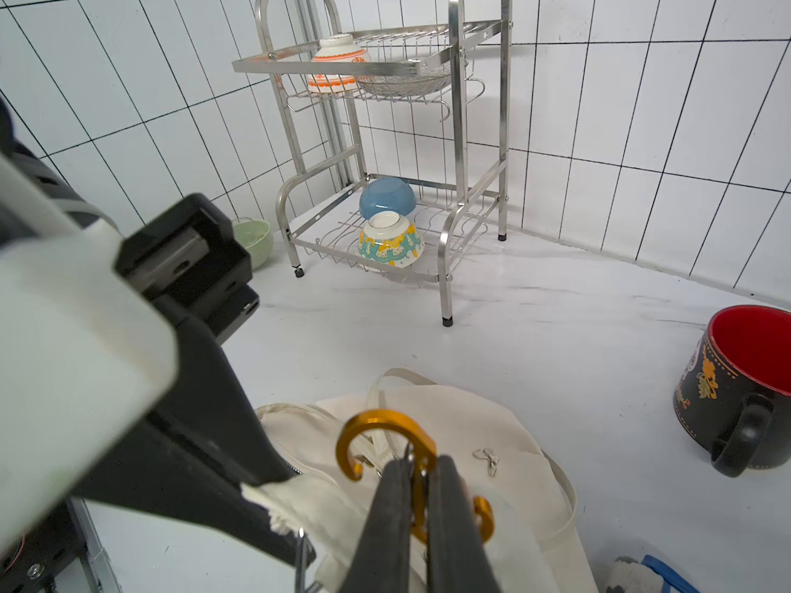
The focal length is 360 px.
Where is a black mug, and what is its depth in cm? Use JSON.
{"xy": [751, 384], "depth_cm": 30.1}
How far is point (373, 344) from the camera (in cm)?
53.0
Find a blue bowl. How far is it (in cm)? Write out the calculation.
Pixel: (387, 193)
Endpoints: (360, 199), (413, 194)
Apparent span = sqrt((413 - 360)^2 + (199 - 194)^2) = 53 px
Real span: about 10.1 cm
Depth = focal length * real span / apparent span = 360 * 10.1 / 53 = 68.6 cm
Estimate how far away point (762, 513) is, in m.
0.322
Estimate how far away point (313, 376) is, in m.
0.499
